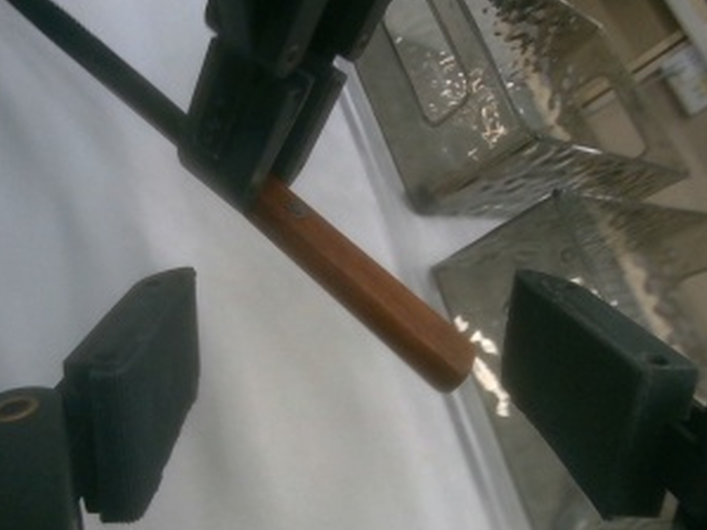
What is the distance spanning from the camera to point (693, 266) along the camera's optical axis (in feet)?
1.375

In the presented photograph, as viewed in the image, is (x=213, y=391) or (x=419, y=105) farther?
(x=419, y=105)

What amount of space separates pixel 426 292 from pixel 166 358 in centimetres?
20.6

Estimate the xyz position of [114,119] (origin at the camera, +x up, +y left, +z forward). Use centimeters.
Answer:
(5.6, 9.1, 18.9)

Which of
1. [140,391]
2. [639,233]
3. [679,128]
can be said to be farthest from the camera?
[679,128]

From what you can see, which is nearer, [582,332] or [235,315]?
[582,332]

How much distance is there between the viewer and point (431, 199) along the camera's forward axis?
0.938 ft

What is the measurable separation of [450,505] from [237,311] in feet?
0.397

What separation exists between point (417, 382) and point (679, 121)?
5.100 ft

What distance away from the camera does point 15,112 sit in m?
0.164

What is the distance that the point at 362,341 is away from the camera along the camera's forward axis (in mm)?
225

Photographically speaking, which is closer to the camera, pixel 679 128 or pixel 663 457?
pixel 663 457

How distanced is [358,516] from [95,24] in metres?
0.219

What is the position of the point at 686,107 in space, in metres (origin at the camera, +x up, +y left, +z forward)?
(0.420, -0.885, 1.457)

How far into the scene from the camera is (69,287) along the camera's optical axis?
0.152 m

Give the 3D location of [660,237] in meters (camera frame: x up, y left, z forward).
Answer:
(0.021, -0.235, 0.418)

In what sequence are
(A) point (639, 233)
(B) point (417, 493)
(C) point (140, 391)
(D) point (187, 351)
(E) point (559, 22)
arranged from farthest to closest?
(E) point (559, 22) > (A) point (639, 233) > (B) point (417, 493) > (D) point (187, 351) > (C) point (140, 391)

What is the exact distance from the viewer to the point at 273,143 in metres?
0.118

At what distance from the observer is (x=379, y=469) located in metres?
0.201

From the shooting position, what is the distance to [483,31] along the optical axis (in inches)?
16.20

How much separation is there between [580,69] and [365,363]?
389 millimetres

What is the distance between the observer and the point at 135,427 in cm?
6.4
